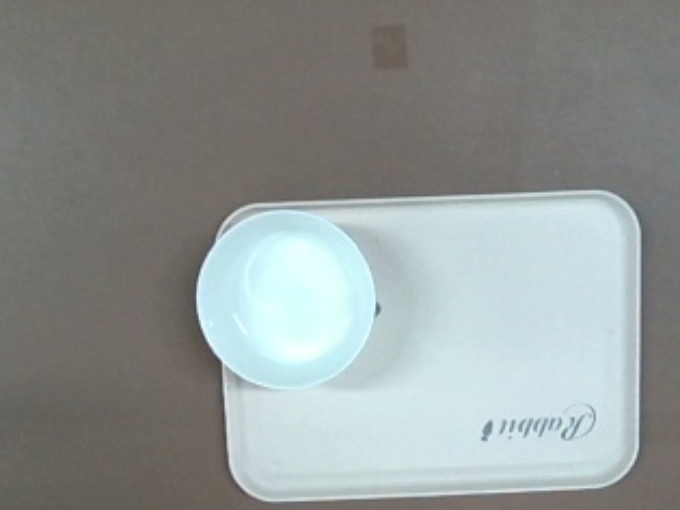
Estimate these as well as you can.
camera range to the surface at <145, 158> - 614 millimeters.
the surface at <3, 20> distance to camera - 613 millimeters.
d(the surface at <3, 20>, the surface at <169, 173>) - 155 millimeters.
